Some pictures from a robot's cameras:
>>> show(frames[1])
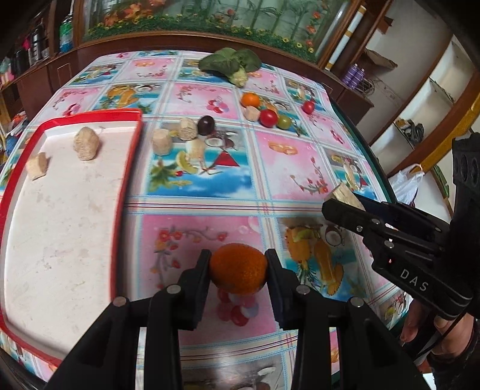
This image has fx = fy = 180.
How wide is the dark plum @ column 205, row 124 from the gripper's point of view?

To grasp the dark plum @ column 205, row 124, the gripper must open about 0.024m.

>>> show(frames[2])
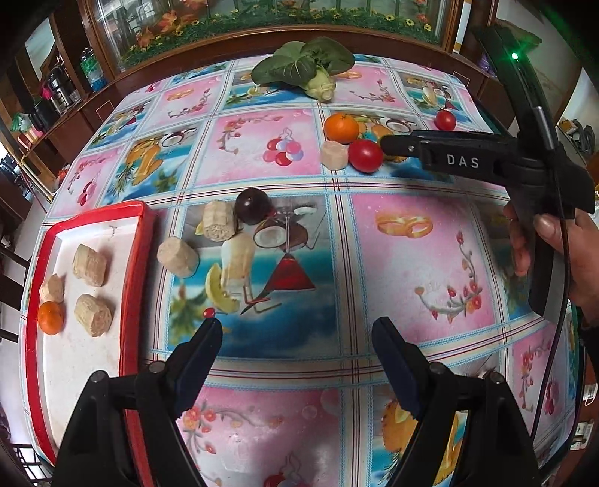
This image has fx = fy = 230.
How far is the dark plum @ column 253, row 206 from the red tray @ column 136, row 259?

From the dark plum @ column 253, row 206 to the red tray @ column 136, row 259 it is 0.094m.

